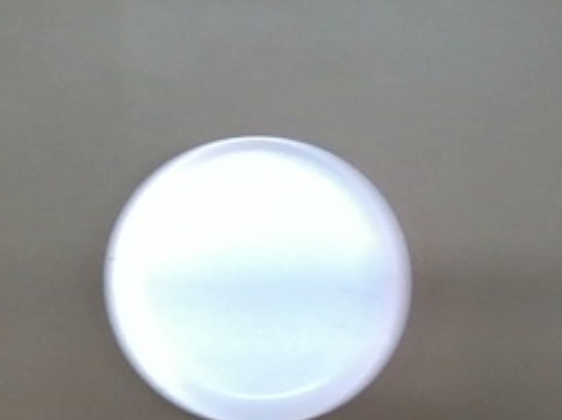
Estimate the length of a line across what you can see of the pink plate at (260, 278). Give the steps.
Physical size: about 19.2 cm
Edge pixels: (104, 282), (411, 282)
Size in the image = 411 - 104 = 307 px
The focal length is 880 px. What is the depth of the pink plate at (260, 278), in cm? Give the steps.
Depth = focal length * physical size / size in the image = 880 * 19.2 / 307 = 55.0 cm
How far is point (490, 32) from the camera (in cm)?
51.3
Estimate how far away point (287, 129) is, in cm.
53.9
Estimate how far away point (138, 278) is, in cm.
56.6
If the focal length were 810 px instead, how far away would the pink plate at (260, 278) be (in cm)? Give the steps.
Depth = focal length * physical size / size in the image = 810 * 19.2 / 307 = 50.7 cm
